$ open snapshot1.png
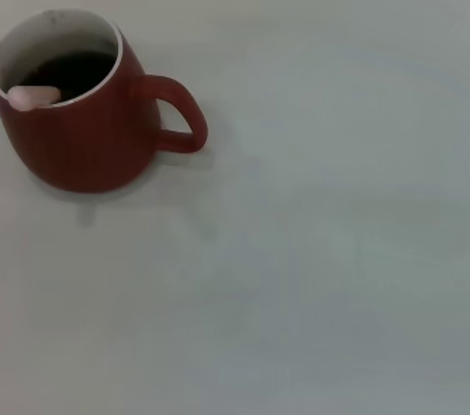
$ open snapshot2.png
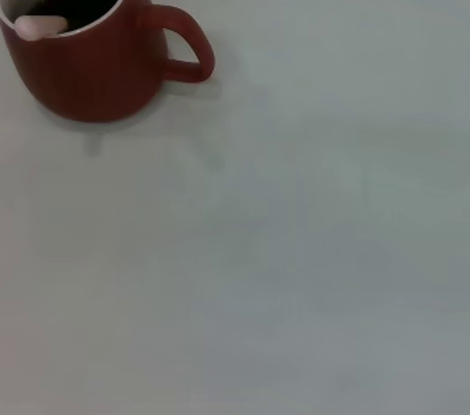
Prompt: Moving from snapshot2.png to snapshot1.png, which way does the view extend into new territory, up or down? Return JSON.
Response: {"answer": "up"}

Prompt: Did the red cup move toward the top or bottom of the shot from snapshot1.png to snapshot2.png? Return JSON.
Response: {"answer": "top"}

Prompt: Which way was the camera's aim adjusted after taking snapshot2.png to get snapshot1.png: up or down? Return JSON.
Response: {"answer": "up"}

